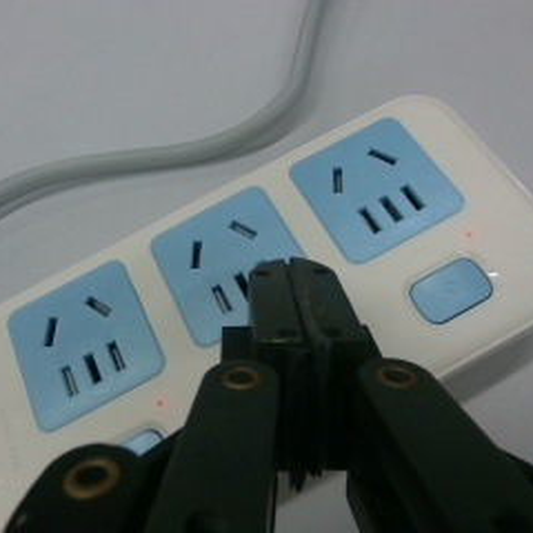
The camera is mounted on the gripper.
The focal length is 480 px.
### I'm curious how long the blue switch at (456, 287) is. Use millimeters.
18 mm

